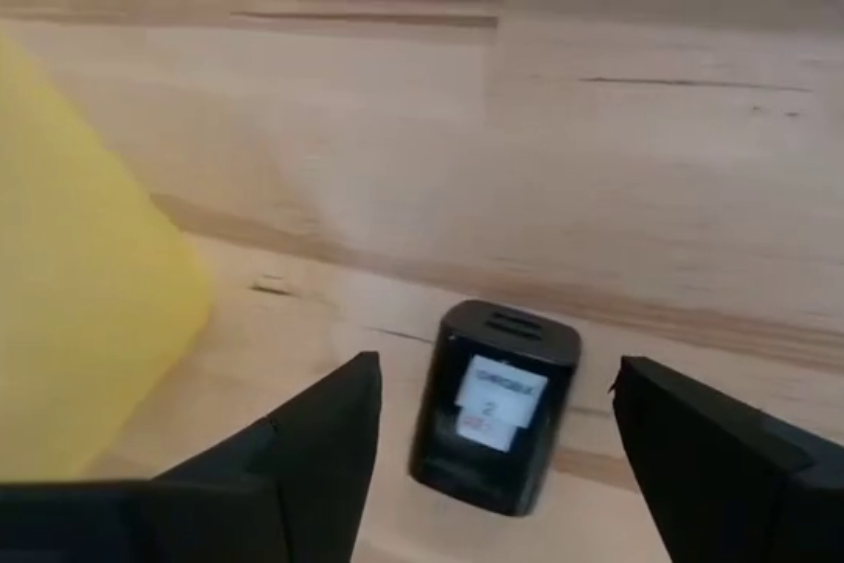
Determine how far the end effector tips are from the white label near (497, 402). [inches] Around 0.3 in to the white label near (497, 402).
